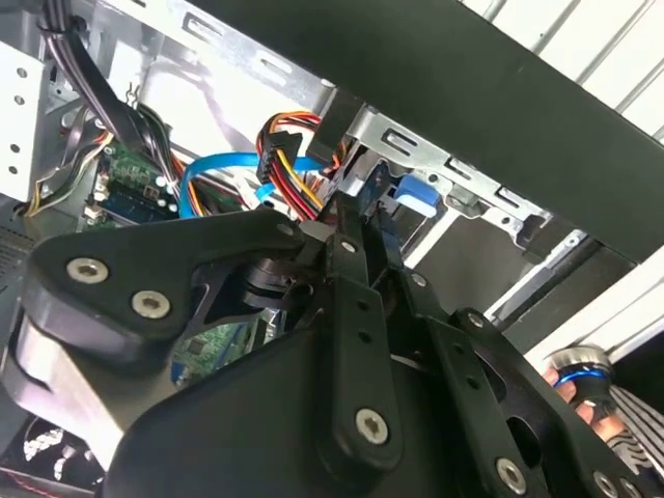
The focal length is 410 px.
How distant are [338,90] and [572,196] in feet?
0.285

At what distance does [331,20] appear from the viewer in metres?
0.113

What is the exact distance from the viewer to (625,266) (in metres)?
0.154

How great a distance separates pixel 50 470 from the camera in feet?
1.064

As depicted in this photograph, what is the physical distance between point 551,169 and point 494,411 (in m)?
0.088

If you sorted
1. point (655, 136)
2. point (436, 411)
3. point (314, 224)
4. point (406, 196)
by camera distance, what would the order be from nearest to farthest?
point (436, 411)
point (314, 224)
point (406, 196)
point (655, 136)

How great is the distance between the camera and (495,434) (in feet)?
0.248

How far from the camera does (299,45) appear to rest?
0.117 meters

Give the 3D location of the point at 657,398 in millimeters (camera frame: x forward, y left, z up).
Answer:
(523, -420, -197)

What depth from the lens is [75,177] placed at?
32.1 cm

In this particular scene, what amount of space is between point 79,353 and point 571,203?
0.487 feet

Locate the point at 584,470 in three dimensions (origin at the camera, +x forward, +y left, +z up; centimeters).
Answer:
(8.1, -5.1, -4.5)

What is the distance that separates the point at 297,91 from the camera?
0.130 m

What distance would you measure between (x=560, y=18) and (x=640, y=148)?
0.186m

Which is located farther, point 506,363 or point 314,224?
point 314,224

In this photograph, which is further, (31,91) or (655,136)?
(655,136)

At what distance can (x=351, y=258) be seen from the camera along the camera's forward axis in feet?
0.387

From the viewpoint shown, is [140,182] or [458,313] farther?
[140,182]

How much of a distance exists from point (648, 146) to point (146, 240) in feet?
0.490

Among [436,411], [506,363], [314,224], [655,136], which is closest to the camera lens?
[436,411]

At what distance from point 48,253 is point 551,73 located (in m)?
0.133

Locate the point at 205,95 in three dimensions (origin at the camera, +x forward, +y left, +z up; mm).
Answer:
(299, 91, 110)

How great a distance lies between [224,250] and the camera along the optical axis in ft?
0.315
